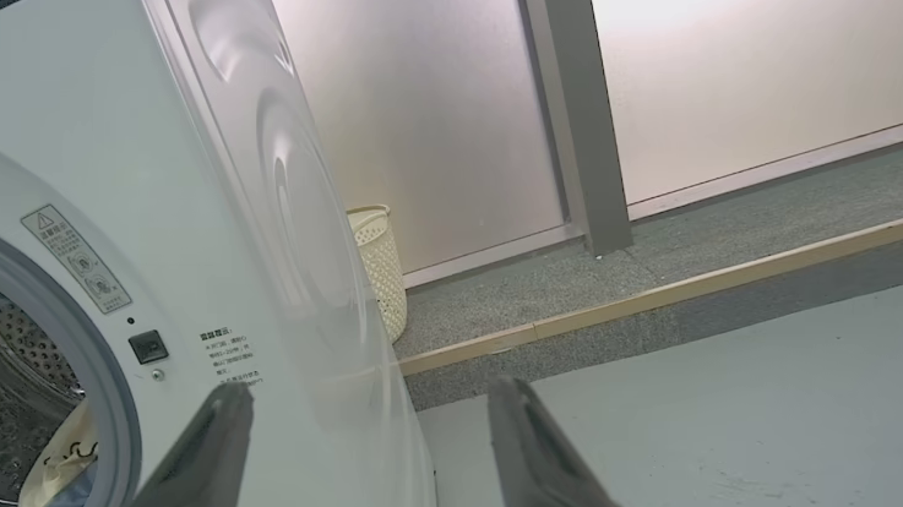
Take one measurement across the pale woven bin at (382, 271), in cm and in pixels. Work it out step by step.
Actual span: about 26.2 cm
Edges: (366, 206), (399, 336)
Span in pixels = sqrt((399 - 366)^2 + (336 - 206)^2) = 134 px
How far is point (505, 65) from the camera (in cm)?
130.6
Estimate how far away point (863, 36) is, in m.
1.22
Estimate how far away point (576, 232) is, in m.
1.39
